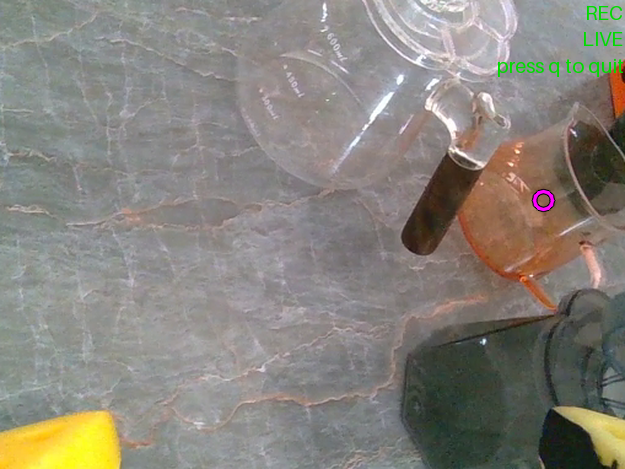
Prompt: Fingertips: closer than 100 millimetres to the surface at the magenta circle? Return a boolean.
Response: false

